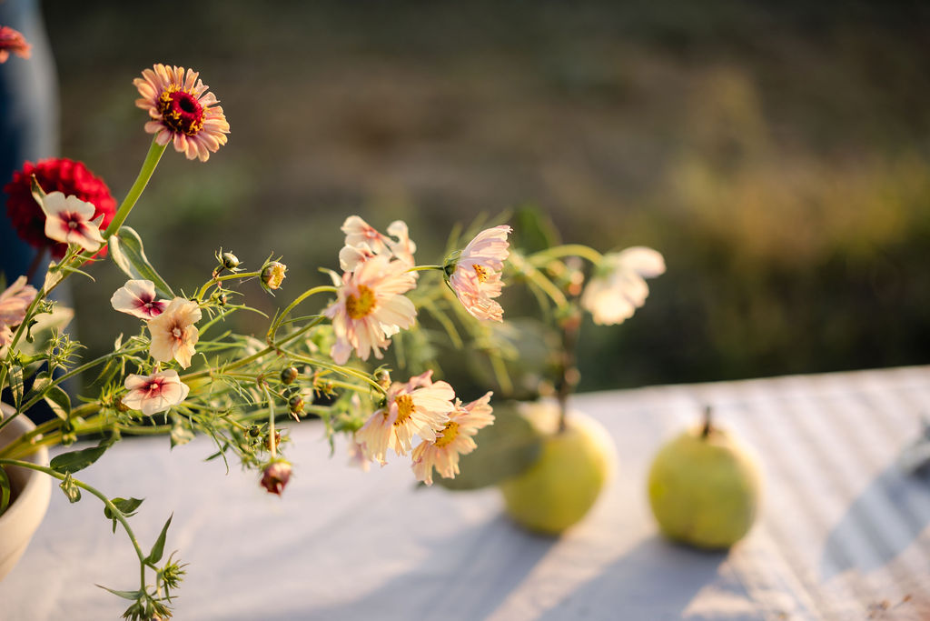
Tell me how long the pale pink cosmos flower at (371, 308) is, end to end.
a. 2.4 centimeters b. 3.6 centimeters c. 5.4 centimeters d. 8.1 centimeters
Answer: c
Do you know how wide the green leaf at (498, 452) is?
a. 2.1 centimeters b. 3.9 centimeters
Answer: b
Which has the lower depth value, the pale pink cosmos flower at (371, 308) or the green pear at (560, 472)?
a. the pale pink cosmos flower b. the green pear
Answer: a
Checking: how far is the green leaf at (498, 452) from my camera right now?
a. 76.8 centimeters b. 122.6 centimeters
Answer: a
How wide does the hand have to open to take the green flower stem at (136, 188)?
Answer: 0.5 centimeters.
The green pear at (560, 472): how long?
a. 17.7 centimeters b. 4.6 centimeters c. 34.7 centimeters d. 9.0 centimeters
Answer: d
